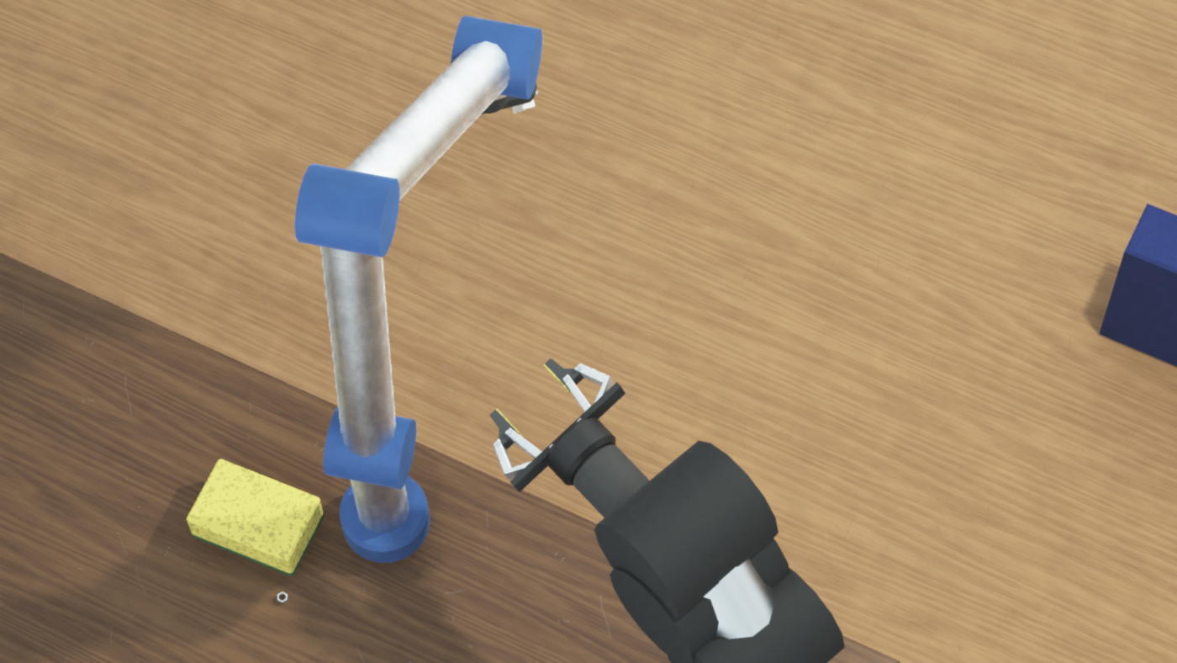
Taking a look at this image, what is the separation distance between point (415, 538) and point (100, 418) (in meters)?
0.353

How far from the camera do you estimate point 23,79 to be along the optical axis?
12.574 feet

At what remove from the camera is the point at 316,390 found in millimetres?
3601

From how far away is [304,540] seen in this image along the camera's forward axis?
2.672 meters

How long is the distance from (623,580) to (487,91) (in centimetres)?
44.5

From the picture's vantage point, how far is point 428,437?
3.567m

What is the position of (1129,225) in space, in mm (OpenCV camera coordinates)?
(718, -141, 3689)

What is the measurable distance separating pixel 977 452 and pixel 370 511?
3.804 ft

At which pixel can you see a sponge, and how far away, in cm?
[255,517], 266.4 cm

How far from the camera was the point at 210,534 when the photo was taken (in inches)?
105.15

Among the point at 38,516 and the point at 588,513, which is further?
the point at 588,513

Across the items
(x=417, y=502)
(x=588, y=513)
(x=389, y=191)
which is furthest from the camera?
(x=588, y=513)

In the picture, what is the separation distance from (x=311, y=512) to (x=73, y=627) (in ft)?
0.826

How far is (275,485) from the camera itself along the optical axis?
267.9cm

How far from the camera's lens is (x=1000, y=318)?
3629mm

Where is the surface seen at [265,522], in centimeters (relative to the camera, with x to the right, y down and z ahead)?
(-30.9, 18.2, 266.1)

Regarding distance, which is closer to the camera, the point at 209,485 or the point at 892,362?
the point at 209,485

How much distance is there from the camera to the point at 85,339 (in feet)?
9.195
